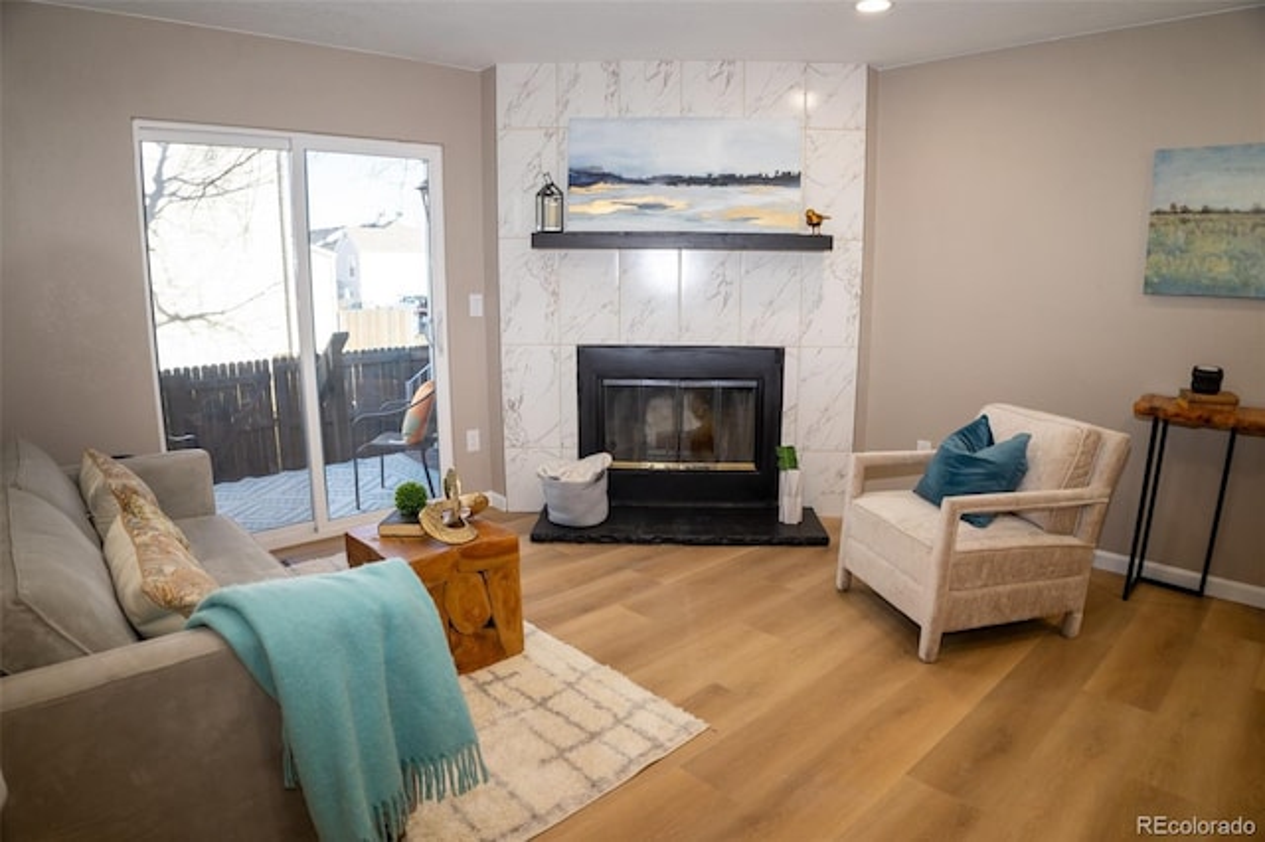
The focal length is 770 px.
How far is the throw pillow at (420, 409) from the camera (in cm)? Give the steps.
Edge pixels: (426, 380), (409, 445)
Actual size ≈ 38.6 cm
Size in pixels = √((426 - 409)² + (445 - 380)²) = 67 px
Depth = focal length × actual size / size in pixels = 770 × 38.6 / 67 = 443.6 cm
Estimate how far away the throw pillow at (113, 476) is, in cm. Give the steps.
Edge pixels: (91, 449), (101, 538)
Actual size ≈ 28.9 cm
Size in pixels = √((101 - 91)² + (538 - 449)²) = 90 px
Depth = focal length × actual size / size in pixels = 770 × 28.9 / 90 = 247.3 cm
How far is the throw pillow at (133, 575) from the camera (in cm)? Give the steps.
Edge pixels: (103, 540), (190, 613)
Actual size ≈ 25.7 cm
Size in pixels = √((190 - 103)² + (613 - 540)²) = 114 px
Depth = focal length × actual size / size in pixels = 770 × 25.7 / 114 = 173.6 cm
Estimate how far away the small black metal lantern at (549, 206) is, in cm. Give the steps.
Edge pixels: (546, 173), (545, 232)
Actual size ≈ 32.2 cm
Size in pixels = √((546 - 545)² + (232 - 173)²) = 59 px
Depth = focal length × actual size / size in pixels = 770 × 32.2 / 59 = 420.2 cm
